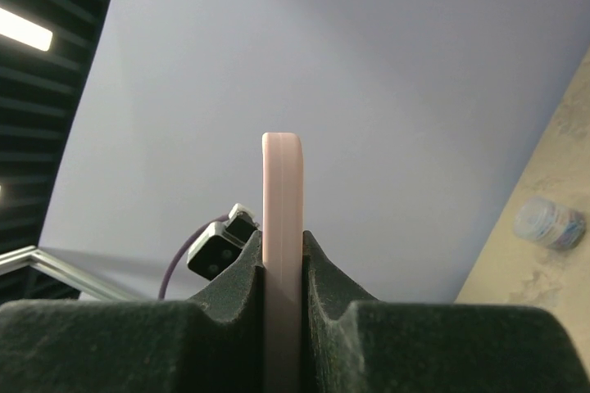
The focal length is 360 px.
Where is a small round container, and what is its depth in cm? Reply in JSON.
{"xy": [550, 224], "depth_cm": 42.9}
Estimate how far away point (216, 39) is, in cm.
73.0
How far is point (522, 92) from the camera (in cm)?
63.8
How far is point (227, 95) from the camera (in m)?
0.743
